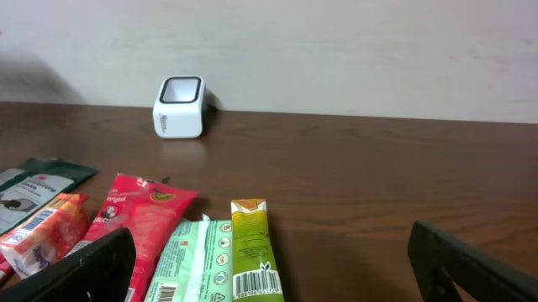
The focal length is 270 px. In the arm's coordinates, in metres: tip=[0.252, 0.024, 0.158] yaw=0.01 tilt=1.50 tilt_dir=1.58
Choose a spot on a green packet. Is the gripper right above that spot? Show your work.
Green packet: at (256, 279)
Spot straight below the gripper: below the image
Error right in the image ≈ -0.010 m
Error up in the image ≈ 0.063 m
Image right, in the arm's axes = (cos(yaw), sin(yaw)) = (cos(0.01), sin(0.01)) = (1.000, 0.010)
Image up, in the arm's axes = (-sin(yaw), cos(yaw)) = (-0.010, 1.000)
Move = error right × image right + error up × image up = -0.010 × (1.000, 0.010) + 0.063 × (-0.010, 1.000) = (-0.011, 0.063) m
New position = tip + move = (0.252, 0.024) + (-0.011, 0.063) = (0.241, 0.087) m
Distance to move = √((-0.011)² + 0.063²) = 0.064 m
Lined up (within 0.02 m)? 0.064 ≥ 0.02, so no
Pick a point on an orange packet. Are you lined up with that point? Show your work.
Orange packet: at (38, 242)
Spot straight below the gripper: below the image
Error right in the image ≈ -0.218 m
Error up in the image ≈ 0.111 m
Image right, in the arm's axes = (cos(yaw), sin(yaw)) = (cos(0.01), sin(0.01)) = (1.000, 0.010)
Image up, in the arm's axes = (-sin(yaw), cos(yaw)) = (-0.010, 1.000)
Move = error right × image right + error up × image up = -0.218 × (1.000, 0.010) + 0.111 × (-0.010, 1.000) = (-0.219, 0.109) m
New position = tip + move = (0.252, 0.024) + (-0.219, 0.109) = (0.033, 0.133) m
Distance to move = √((-0.219)² + 0.109²) = 0.245 m
Lined up (within 0.02 m)? 0.245 ≥ 0.02, so no
